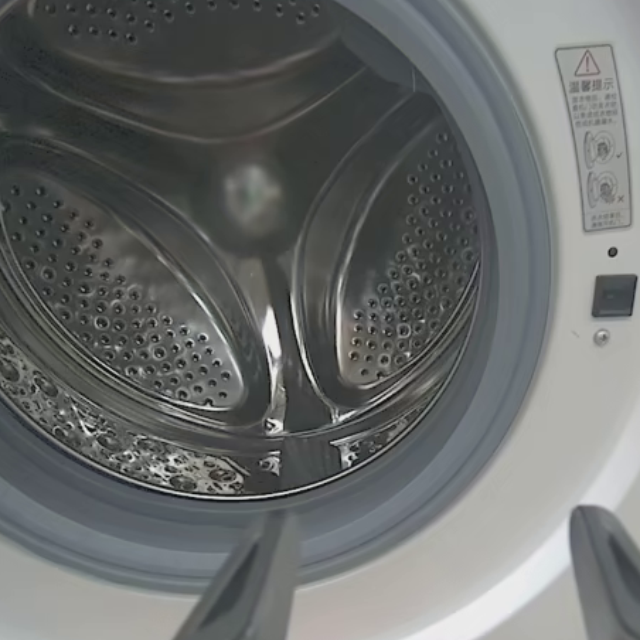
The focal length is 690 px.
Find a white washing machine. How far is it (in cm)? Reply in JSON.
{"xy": [172, 224], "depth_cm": 56.4}
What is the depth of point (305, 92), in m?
0.507
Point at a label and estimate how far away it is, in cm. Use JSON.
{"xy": [586, 61], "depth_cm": 28.2}
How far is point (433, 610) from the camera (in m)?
0.402
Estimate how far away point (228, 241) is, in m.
0.577
